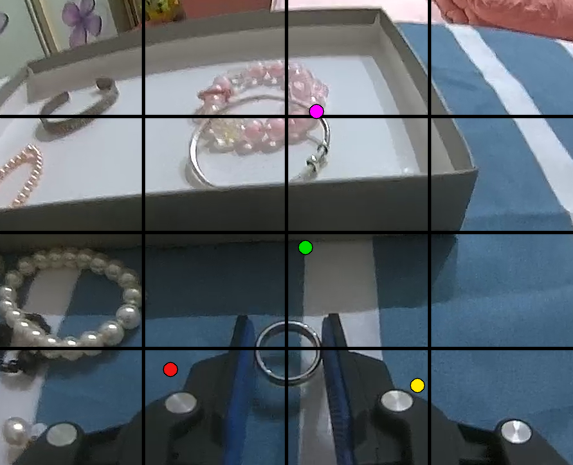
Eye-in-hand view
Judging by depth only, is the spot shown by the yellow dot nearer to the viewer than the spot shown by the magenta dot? yes
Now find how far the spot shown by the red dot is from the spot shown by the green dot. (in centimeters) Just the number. 7.2
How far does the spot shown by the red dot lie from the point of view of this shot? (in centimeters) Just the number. 13.1
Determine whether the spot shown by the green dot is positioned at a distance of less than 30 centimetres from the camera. yes
